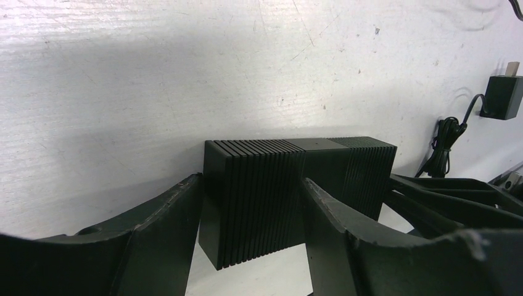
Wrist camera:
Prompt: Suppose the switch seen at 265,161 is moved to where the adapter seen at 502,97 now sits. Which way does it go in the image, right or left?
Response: Right.

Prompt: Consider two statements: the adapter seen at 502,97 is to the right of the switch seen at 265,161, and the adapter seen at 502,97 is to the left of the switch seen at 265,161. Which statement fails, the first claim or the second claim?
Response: The second claim.

